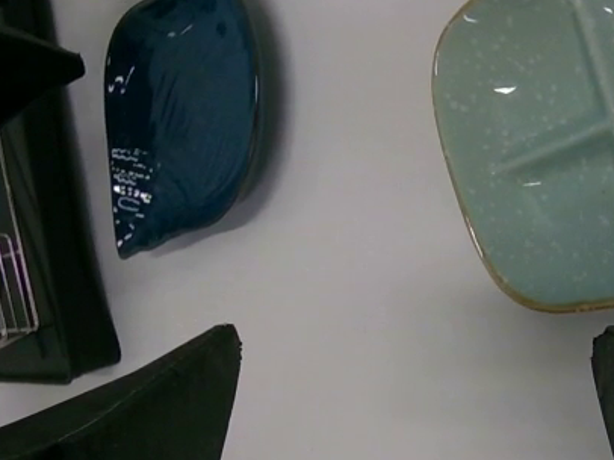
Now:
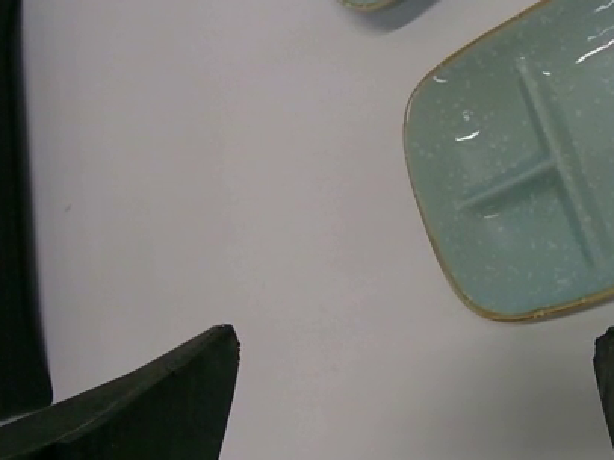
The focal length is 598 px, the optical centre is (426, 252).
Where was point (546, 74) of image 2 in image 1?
[607, 11]
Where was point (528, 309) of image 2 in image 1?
[570, 299]
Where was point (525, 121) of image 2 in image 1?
[578, 70]
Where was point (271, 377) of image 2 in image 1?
[302, 332]
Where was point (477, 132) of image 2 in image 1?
[519, 81]
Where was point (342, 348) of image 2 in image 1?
[372, 311]
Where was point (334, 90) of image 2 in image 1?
[359, 18]
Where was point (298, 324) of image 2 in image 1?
[327, 281]
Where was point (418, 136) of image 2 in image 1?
[449, 86]
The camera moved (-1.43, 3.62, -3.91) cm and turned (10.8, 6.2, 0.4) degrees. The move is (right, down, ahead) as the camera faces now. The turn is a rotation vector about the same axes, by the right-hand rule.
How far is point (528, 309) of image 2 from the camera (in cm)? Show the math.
In image 1: (570, 299)
Lens distortion: small
Corrected for the turn = (570, 299) rotated by (-10.8, -6.2, -0.4) degrees = (507, 413)
Shift in y = 413 − 309 = 104 px
Pixels from centre = 413 − 252 = 161 px
Depth = (focal length × move down − pixels from centre × move ahead) / shift = (598 × 3.62 − 161 × (-3.91)) / 104 = (2164.76 − (-629.51)) / 104 = 2794.27 / 104 = 26.9 cm
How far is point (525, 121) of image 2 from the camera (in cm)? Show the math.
In image 1: (578, 70)
Lens distortion: small
Corrected for the turn = (578, 70) rotated by (-10.8, -6.2, -0.4) degrees = (505, 190)
Shift in y = 190 − 121 = 69 px
Pixels from centre = 190 − 252 = -62 px
Depth = (focal length × move down − pixels from centre × move ahead) / shift = (598 × 3.62 − (-62) × (-3.91)) / 69 = (2164.76 − 242.42) / 69 = 1922.34 / 69 = 27.9 cm
